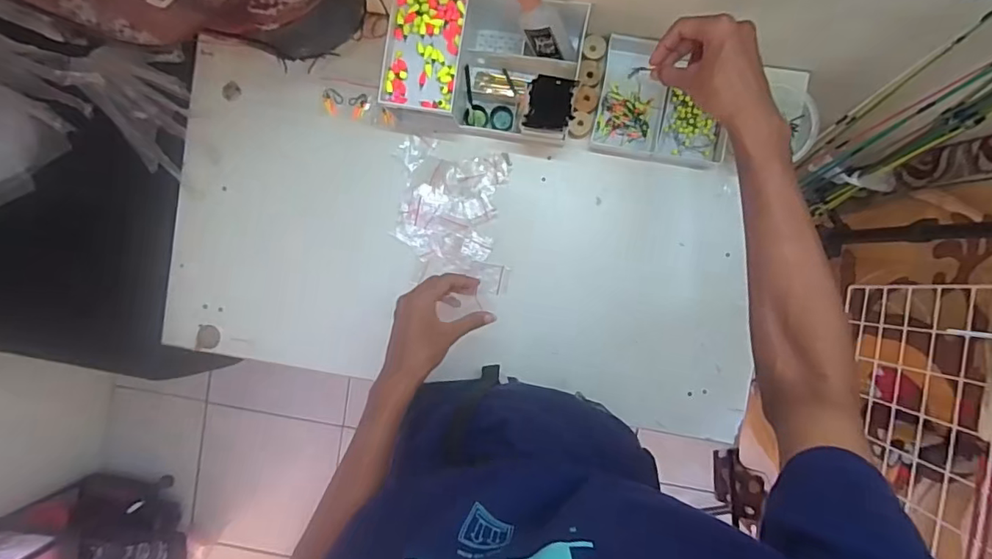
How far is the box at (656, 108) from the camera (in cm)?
68.0
